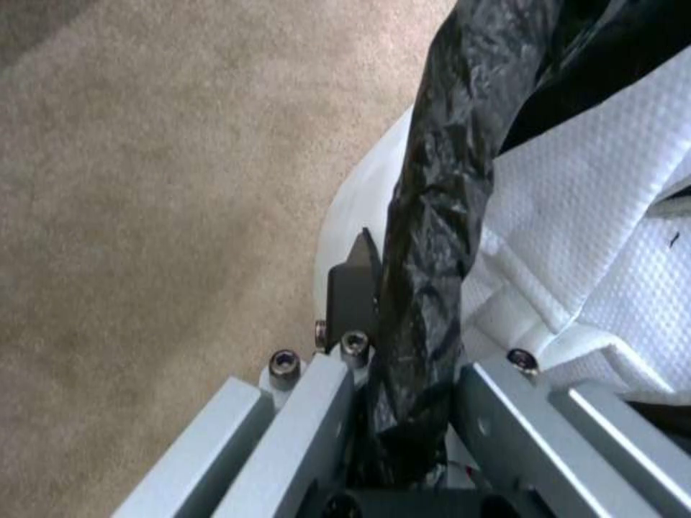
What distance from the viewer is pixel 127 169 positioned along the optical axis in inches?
17.69

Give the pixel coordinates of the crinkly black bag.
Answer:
[425,238]

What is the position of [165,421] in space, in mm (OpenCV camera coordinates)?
(-197, 134, 383)

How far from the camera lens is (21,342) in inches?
14.19

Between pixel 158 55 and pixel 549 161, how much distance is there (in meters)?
0.548

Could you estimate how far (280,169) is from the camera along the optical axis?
529 mm

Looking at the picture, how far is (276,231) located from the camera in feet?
1.631

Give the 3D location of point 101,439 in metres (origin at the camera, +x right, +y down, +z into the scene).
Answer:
(-0.250, 0.140, 0.359)

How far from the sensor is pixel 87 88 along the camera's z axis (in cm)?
46.3

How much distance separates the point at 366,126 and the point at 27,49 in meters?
0.477

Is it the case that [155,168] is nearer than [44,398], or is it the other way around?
[44,398]

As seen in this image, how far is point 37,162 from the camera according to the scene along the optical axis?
41.5 cm

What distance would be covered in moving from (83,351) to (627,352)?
1.557 feet

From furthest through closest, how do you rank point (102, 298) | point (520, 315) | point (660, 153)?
1. point (102, 298)
2. point (520, 315)
3. point (660, 153)

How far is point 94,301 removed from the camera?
393 millimetres

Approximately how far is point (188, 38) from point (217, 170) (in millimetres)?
180

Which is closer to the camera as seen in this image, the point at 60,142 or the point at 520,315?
the point at 520,315

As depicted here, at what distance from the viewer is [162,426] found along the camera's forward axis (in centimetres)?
38.1
